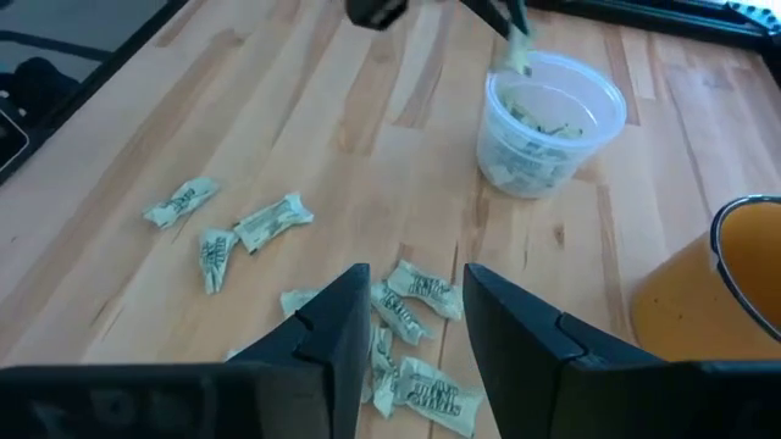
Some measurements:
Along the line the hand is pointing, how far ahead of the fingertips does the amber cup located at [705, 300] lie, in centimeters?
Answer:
I'd say 9.7 cm.
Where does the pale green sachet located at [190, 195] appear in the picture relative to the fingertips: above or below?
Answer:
In the picture, the pale green sachet located at [190, 195] is above the fingertips.
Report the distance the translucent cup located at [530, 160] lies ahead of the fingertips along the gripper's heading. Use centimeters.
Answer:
The translucent cup located at [530, 160] is 19.9 cm ahead.
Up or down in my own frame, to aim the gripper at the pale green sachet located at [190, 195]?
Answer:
In the tool frame, the vertical direction toward the pale green sachet located at [190, 195] is down.
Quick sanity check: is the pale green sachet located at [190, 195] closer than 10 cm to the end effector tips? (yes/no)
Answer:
No
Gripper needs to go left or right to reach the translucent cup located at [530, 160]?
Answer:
I'm going with right.
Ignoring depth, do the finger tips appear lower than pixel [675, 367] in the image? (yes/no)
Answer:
No.
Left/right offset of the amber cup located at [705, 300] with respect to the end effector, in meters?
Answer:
Roughly 0.170 m right.
